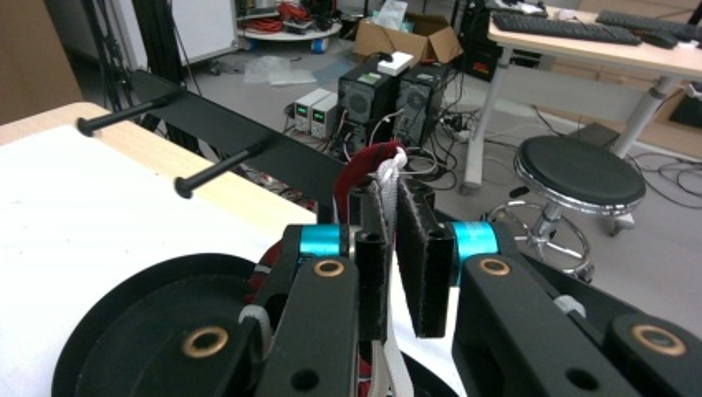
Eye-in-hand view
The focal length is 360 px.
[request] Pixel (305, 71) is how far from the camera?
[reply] Around 234cm
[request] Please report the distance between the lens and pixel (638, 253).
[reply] Around 137cm
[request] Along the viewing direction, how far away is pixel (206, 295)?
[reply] Around 30cm
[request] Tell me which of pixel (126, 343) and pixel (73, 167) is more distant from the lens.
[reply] Pixel (73, 167)
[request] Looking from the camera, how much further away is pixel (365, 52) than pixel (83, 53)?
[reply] Around 53cm
